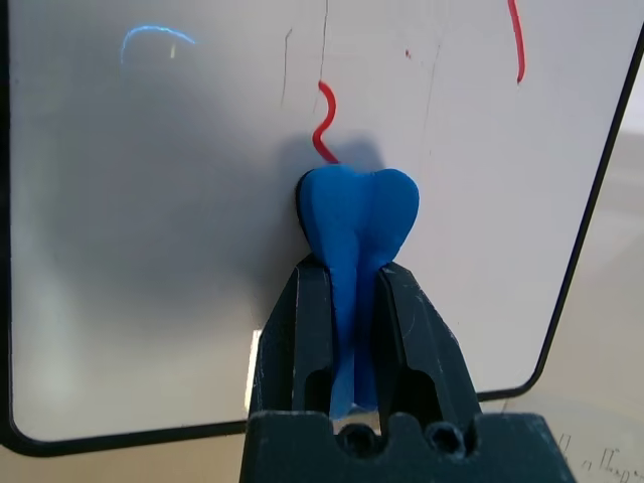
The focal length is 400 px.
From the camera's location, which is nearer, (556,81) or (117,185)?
(117,185)

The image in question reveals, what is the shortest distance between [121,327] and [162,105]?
66 millimetres

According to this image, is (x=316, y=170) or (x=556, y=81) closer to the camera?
(x=316, y=170)

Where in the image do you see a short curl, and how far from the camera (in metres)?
(323,123), 0.123 metres

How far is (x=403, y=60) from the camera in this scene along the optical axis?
5.00 inches

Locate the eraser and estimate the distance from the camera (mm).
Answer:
(357, 217), 111 mm

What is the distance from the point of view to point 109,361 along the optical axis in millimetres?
119

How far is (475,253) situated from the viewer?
16.3 centimetres

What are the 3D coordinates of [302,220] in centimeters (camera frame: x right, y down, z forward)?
(-0.4, -0.6, 11.4)

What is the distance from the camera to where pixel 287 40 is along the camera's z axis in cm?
11.2

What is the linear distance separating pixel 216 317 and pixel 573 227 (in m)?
0.161

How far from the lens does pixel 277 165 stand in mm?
122

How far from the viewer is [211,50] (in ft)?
0.347

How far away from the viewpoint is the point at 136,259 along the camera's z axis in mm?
114

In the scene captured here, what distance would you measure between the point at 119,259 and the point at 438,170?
110 millimetres

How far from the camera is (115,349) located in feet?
0.389

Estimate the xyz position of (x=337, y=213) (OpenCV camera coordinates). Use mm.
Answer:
(6, -7, 109)
